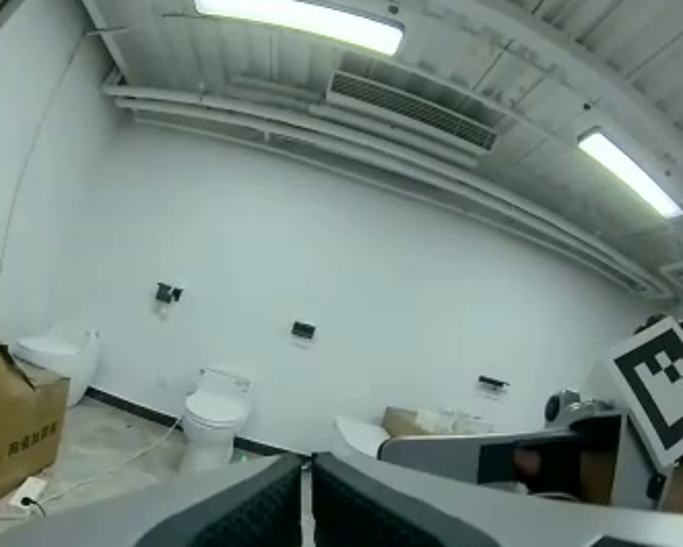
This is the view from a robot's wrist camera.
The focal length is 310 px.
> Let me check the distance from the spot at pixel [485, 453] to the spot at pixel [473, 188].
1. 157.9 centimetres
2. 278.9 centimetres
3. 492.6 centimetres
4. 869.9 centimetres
2
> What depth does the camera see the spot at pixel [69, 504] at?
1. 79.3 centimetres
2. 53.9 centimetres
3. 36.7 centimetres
1
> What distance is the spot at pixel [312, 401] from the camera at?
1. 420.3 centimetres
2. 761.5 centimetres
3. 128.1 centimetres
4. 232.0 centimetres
4
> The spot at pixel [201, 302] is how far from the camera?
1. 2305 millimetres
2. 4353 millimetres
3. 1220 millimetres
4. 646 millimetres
1
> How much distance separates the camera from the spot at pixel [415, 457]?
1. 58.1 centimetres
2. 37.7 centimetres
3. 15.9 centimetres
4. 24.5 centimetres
3
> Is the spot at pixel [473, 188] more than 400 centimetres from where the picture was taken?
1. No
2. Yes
1
